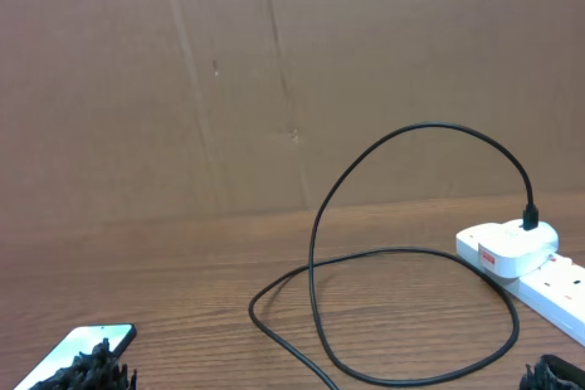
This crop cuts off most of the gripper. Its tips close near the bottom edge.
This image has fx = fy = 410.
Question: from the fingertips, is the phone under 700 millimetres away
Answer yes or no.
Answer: Yes

